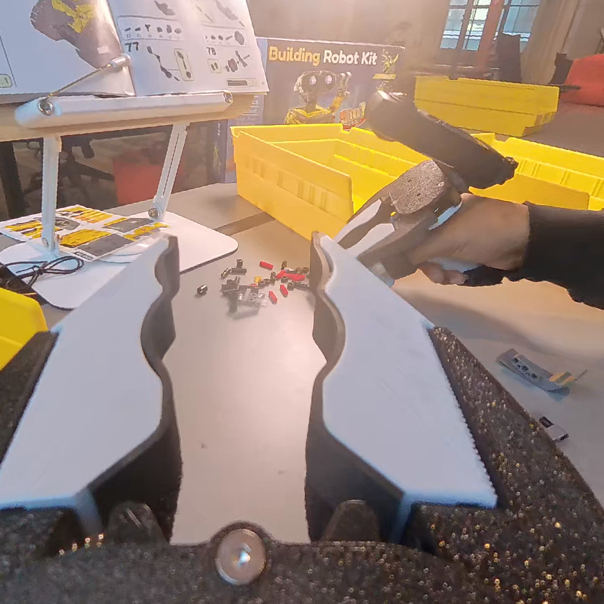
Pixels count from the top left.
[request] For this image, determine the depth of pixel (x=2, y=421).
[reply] 2.7 in from the camera.
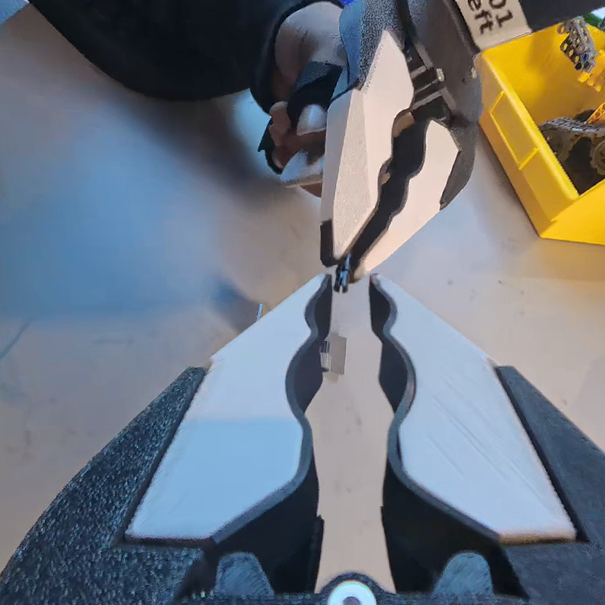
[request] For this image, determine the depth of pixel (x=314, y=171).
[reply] 7.2 in from the camera.
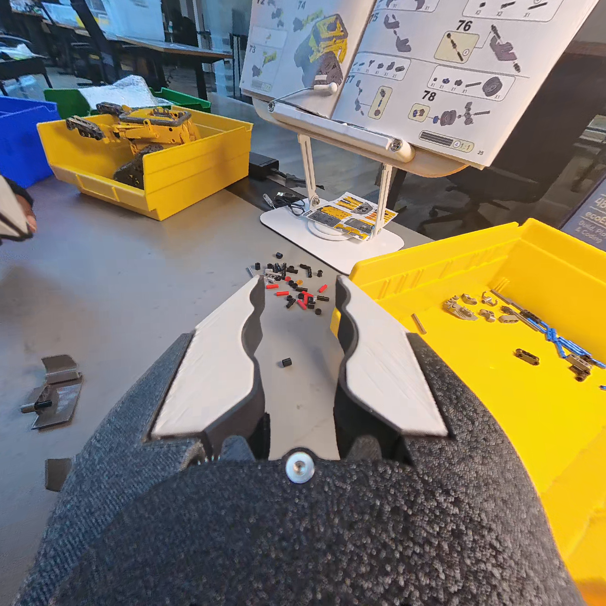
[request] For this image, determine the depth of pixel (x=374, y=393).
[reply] 2.8 in from the camera.
